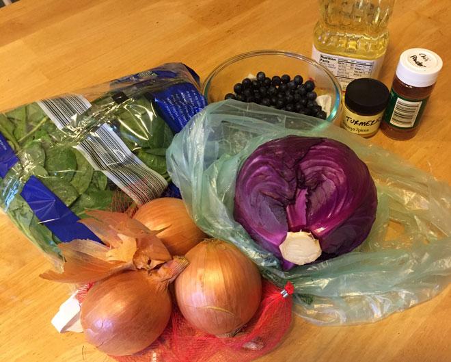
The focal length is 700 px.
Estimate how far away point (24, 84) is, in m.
0.888
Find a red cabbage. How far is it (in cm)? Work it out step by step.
Position in the image: (306, 194)
Opposite edges: (236, 185), (376, 204)
Size in pixels = √((376 − 236)² + (204 − 185)²) = 141 px
Real size ≈ 13.5 cm
Distance from the camera = focal length × real size / size in pixels = 700 × 13.5 / 141 = 67.0 cm
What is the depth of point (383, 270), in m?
0.692
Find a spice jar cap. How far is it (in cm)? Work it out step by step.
Position in the image: (419, 67)
Opposite edges: (396, 69), (442, 65)
Size in pixels = √((442 − 396)² + (69 − 65)²) = 46 px
Real size ≈ 4.9 cm
Distance from the camera = focal length × real size / size in pixels = 700 × 4.9 / 46 = 74.6 cm
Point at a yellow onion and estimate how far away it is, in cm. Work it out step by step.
Position in the image: (128, 309)
Opposite edges: (89, 342), (186, 263)
Size in pixels = √((186 − 89)² + (342 − 263)²) = 125 px
Real size ≈ 11.6 cm
Distance from the camera = focal length × real size / size in pixels = 700 × 11.6 / 125 = 65.0 cm
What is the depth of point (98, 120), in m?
0.728
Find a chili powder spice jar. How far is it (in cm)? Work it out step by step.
Position in the image: (411, 92)
Opposite edges: (394, 138), (426, 49)
Size in pixels = √((426 − 394)² + (138 − 49)²) = 95 px
Real size ≈ 10.3 cm
Distance from the camera = focal length × real size / size in pixels = 700 × 10.3 / 95 = 75.9 cm
